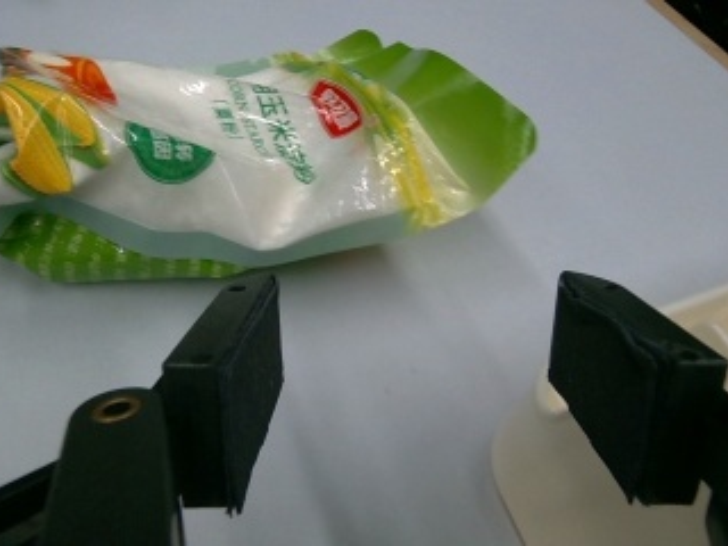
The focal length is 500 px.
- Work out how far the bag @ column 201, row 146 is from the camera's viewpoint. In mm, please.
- about 152 mm
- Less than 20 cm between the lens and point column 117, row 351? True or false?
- true
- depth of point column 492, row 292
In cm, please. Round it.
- about 21 cm
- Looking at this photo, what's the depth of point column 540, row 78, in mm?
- about 315 mm
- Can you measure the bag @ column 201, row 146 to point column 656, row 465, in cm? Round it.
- about 14 cm
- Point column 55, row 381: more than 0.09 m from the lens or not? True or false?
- true
